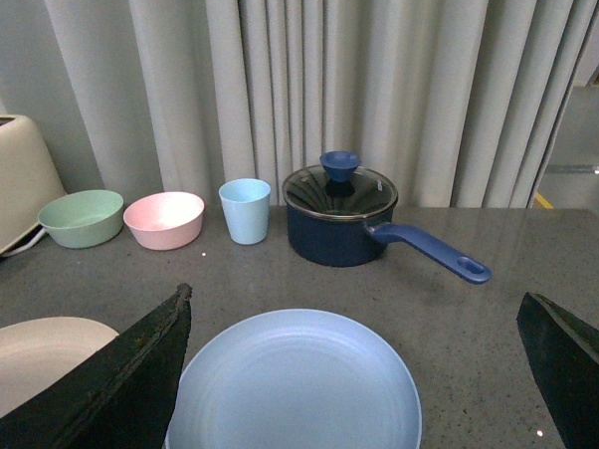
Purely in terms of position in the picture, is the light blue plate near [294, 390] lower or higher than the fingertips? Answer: lower
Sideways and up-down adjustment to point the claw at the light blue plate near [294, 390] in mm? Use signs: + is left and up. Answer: [33, -276]
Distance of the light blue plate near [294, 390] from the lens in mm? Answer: 390
